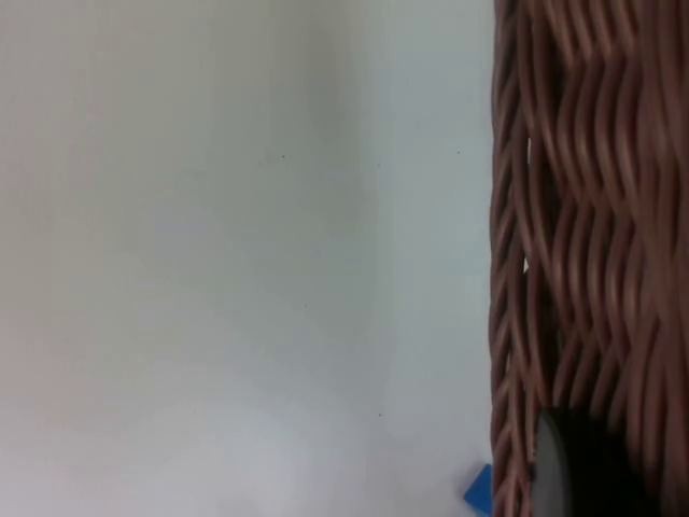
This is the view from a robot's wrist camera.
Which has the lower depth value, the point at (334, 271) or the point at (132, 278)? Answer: The point at (132, 278).
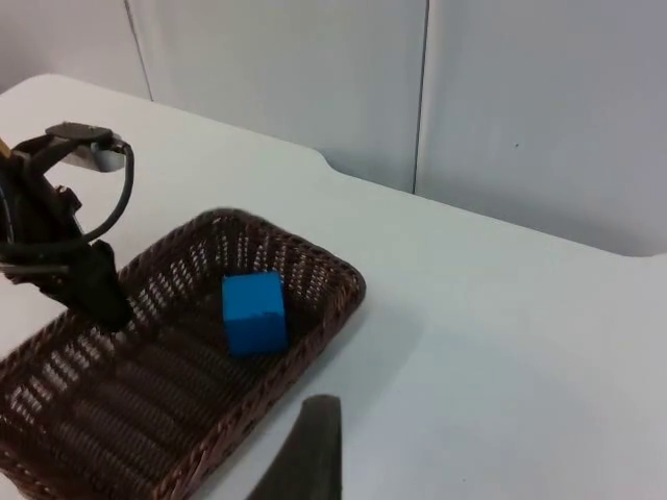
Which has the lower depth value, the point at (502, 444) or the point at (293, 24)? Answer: The point at (502, 444).
